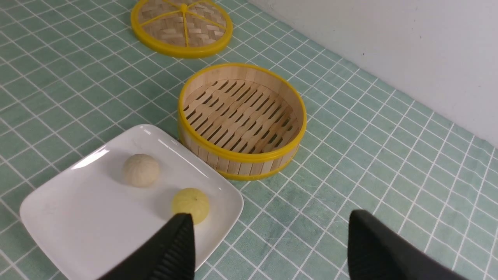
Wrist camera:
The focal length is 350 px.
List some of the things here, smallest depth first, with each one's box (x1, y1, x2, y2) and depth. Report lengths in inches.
white tray: [20, 125, 243, 280], 19.5 in
yellow bun: [172, 188, 210, 224], 19.6 in
bamboo steamer basket: [178, 63, 306, 180], 25.2 in
woven bamboo lid: [131, 0, 233, 58], 30.3 in

